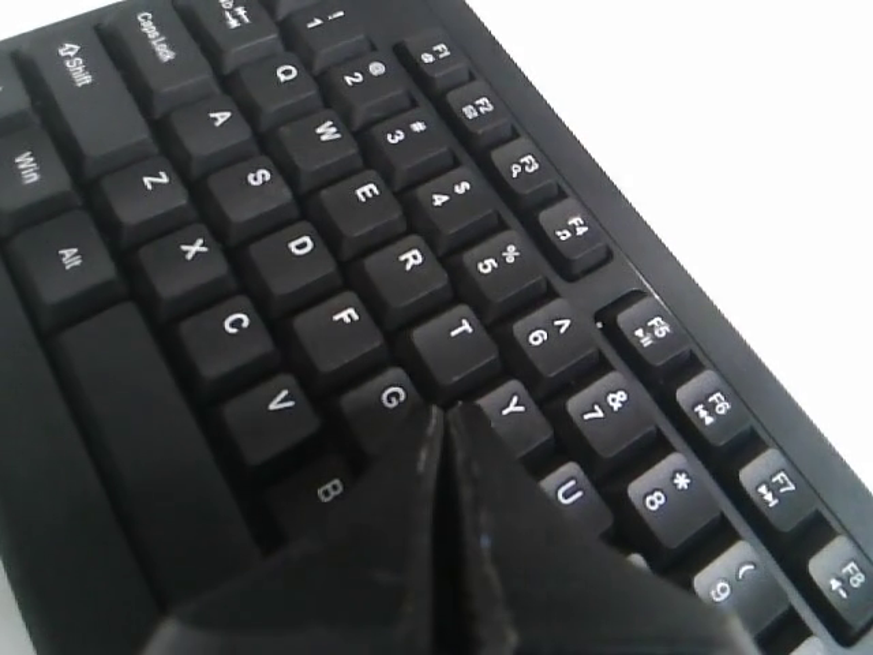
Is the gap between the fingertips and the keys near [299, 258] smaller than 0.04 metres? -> Nope
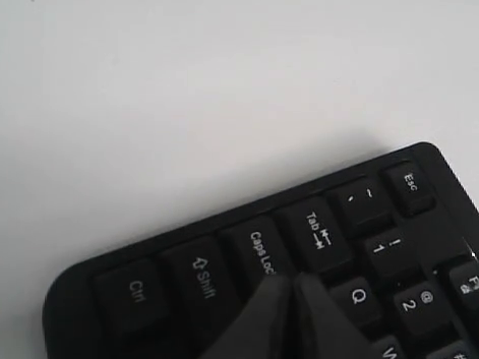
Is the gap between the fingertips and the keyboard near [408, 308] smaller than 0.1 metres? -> Yep
